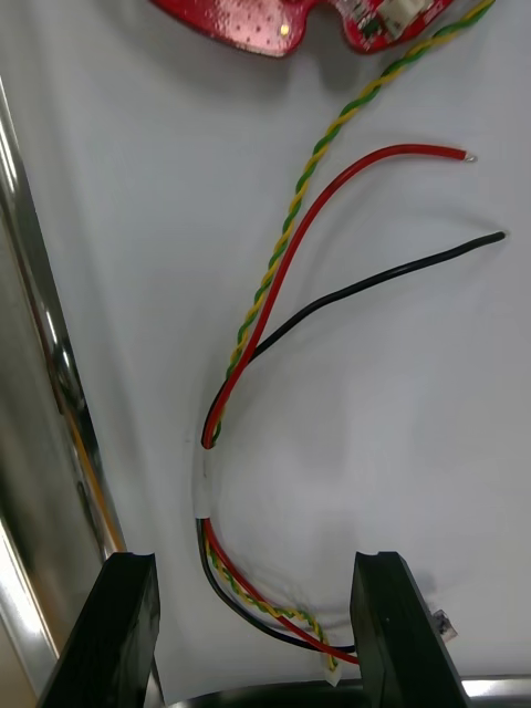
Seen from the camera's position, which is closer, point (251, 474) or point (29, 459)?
point (29, 459)

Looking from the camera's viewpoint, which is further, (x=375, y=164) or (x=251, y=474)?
(x=251, y=474)

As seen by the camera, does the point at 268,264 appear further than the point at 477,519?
No

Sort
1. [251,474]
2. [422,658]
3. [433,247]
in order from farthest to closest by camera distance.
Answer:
[251,474] → [433,247] → [422,658]

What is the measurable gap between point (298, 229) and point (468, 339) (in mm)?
49

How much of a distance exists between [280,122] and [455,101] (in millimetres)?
36

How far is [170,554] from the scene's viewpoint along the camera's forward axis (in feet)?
0.434

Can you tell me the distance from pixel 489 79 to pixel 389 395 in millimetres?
72

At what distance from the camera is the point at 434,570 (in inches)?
5.15

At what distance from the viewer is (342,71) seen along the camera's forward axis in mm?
88

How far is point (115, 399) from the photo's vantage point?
115mm

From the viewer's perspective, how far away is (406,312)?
0.343 feet

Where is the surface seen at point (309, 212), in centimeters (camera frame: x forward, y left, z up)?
(9.7, -1.2, 3.1)

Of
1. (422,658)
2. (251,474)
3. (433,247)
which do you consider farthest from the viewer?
(251,474)

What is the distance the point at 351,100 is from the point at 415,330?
0.053 meters

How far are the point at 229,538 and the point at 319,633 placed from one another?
0.046 m

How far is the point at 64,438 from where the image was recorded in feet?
0.358

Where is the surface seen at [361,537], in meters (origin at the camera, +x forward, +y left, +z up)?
(0.127, -0.031, -0.054)

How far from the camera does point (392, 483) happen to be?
12.1 centimetres

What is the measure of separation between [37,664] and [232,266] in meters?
0.111

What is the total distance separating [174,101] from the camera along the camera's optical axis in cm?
9.1

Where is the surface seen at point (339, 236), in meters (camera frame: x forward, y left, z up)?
(0.099, -0.019, 0.027)

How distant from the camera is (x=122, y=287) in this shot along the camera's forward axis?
4.13 inches
